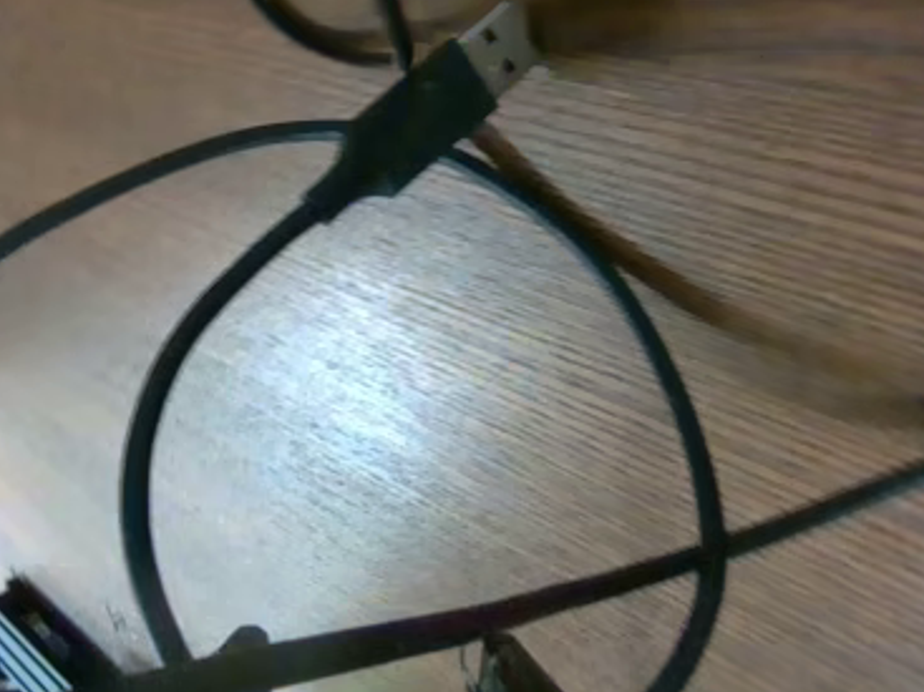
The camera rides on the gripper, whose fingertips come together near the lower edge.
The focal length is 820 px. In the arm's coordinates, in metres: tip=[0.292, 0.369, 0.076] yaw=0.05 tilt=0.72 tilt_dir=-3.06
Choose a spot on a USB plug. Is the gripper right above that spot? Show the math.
USB plug: at (441, 99)
Going straight down, the gripper lands at: (677, 416)
Offset right in the image ≈ -0.040 m
Offset up in the image ≈ 0.054 m
Image right, in the arm's axes = (cos(yaw), sin(yaw)) = (cos(0.05), sin(0.05)) = (0.999, 0.050)
Image up, in the arm's axes = (-sin(yaw), cos(yaw)) = (-0.050, 0.999)
Move = offset right × image right + offset up × image up = -0.040 × (0.999, 0.050) + 0.054 × (-0.050, 0.999) = (-0.043, 0.052) m
Goal = tip + move = (0.292, 0.369) + (-0.043, 0.052) = (0.249, 0.421) m
Distance to move = √((-0.043)² + 0.052²) = 0.067 m
Lined up (within 0.02 m)? 0.067 ≥ 0.02, so no
